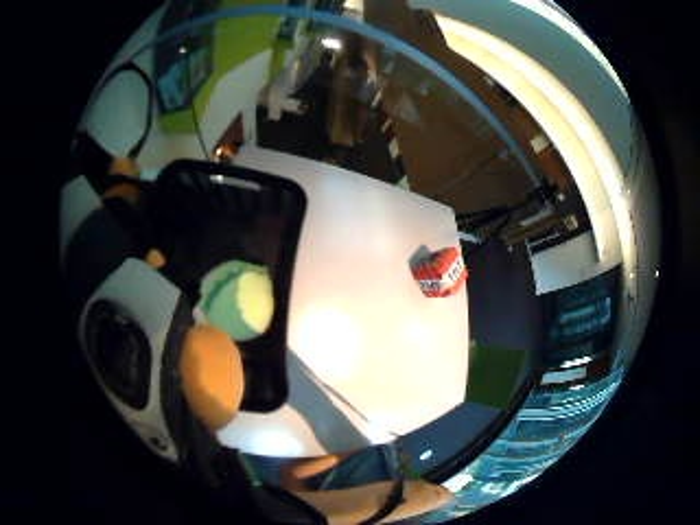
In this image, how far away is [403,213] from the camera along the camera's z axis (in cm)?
53.0

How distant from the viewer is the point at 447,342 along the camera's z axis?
45.6cm

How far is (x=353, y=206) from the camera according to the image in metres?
0.464

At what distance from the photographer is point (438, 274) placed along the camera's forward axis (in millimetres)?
390

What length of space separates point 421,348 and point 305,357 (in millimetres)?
320

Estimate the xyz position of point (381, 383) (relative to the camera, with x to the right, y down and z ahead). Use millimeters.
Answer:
(67, 333, 345)

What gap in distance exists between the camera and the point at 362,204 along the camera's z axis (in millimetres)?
477

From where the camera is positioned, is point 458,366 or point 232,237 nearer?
point 232,237

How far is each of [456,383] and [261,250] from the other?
736 millimetres

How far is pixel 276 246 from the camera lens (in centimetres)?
33.0

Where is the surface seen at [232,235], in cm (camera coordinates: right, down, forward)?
(-26.7, -3.8, 30.8)

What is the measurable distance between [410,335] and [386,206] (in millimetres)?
391

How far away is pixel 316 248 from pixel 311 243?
1.5cm

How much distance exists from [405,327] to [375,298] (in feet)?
0.407

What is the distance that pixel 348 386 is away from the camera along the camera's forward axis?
1.042 ft

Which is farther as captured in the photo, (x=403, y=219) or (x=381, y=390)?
(x=403, y=219)

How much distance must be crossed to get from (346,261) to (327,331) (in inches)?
6.80

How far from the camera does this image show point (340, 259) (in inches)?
15.98

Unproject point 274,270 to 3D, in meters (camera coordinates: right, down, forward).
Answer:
(-0.162, 0.035, 0.310)

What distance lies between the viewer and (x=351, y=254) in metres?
0.419

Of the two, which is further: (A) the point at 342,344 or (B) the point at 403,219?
(B) the point at 403,219
